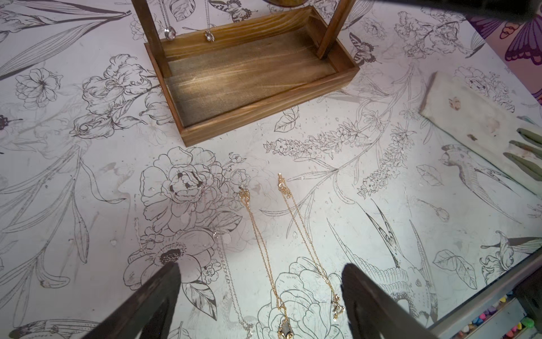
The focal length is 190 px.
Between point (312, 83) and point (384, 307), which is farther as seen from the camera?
point (312, 83)

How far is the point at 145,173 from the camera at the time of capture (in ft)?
0.815

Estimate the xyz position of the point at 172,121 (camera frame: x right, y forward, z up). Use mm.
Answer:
(-130, 278, 61)

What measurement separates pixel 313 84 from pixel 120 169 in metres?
0.291

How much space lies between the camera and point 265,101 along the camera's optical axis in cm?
26.8

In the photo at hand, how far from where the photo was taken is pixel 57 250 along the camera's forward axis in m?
0.208

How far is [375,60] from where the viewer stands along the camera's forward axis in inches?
15.24

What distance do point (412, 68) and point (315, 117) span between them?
0.266 meters

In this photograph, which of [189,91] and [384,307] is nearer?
[384,307]

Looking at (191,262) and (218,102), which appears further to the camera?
(218,102)

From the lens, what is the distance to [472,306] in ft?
0.831

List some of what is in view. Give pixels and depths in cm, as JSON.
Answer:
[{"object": "worktop", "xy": [73, 181], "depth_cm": 23.3}]

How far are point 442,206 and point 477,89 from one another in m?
0.296

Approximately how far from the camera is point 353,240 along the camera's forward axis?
260mm

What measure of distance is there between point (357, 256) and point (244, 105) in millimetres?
260

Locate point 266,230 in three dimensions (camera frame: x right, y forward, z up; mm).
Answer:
(6, 248, -79)

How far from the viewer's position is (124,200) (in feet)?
0.769

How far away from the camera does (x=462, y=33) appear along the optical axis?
0.467 m
